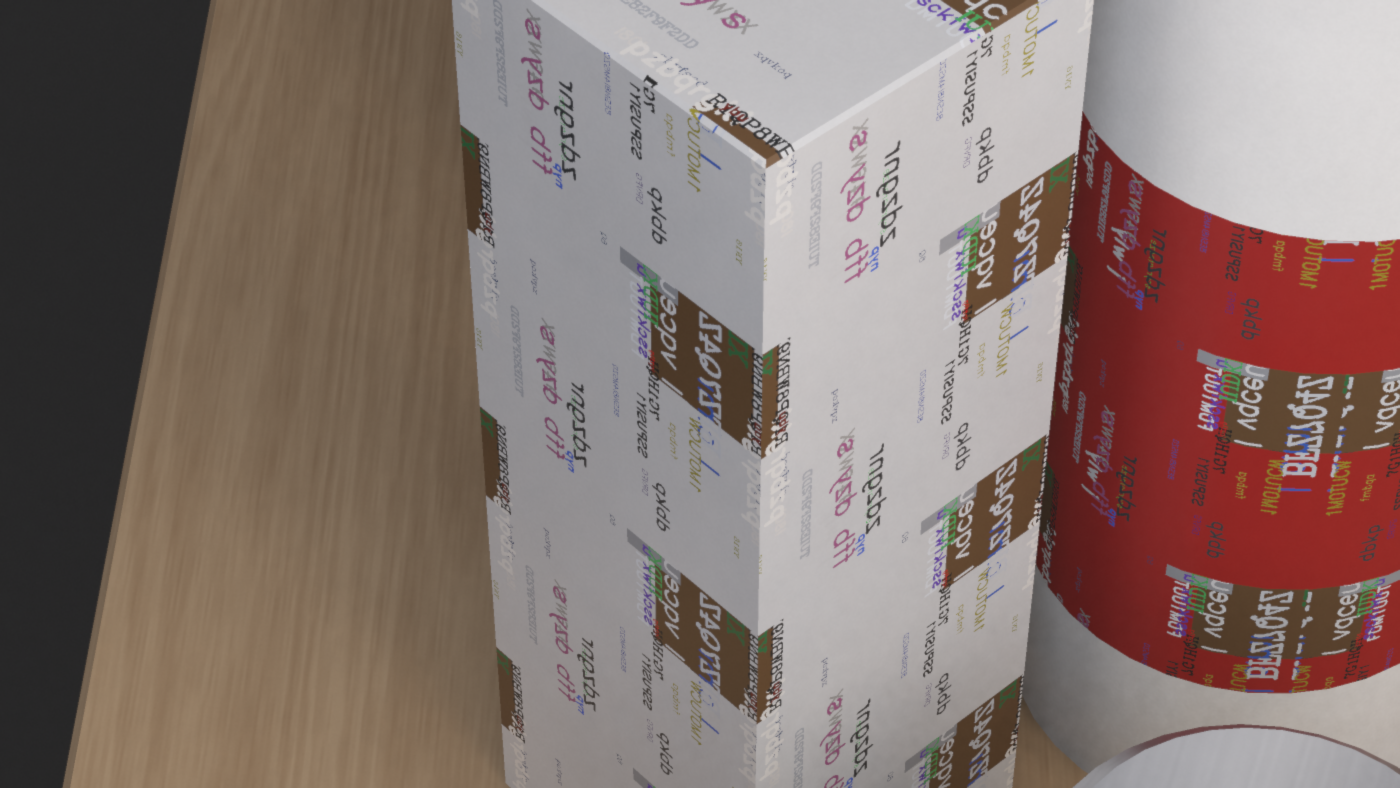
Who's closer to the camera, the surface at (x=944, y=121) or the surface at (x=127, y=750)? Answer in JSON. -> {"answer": "surface at (x=944, y=121)"}
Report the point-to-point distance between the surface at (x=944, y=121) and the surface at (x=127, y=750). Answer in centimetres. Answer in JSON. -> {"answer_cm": 25.1}
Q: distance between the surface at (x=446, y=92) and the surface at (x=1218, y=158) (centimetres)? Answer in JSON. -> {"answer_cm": 30.8}
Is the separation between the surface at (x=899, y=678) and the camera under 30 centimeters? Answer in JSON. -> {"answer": false}
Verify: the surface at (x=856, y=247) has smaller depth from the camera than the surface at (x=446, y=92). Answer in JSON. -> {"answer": true}
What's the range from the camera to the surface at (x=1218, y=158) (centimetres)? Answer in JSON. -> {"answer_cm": 54.6}
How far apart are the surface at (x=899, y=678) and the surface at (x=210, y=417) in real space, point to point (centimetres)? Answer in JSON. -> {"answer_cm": 20.5}
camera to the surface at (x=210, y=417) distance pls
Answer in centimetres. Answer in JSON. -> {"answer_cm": 73.8}
